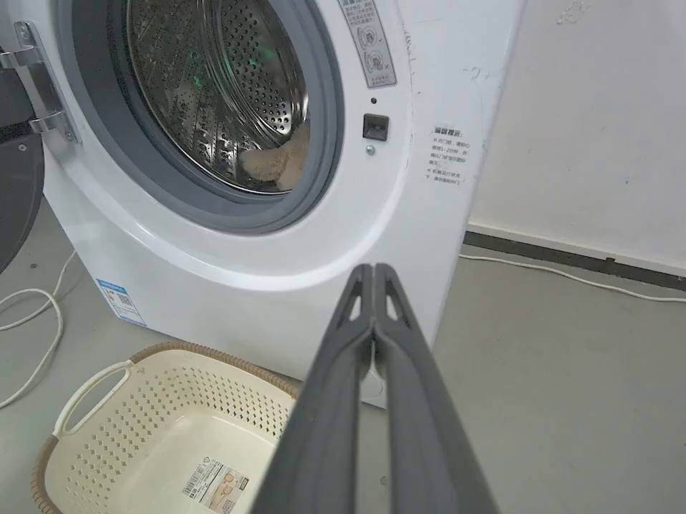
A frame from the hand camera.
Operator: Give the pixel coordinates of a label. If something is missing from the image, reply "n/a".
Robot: (x=216, y=486)
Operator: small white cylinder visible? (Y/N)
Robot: N
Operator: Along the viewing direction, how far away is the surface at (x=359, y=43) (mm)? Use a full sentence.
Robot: The camera is separated from the surface at (x=359, y=43) by 272 mm.
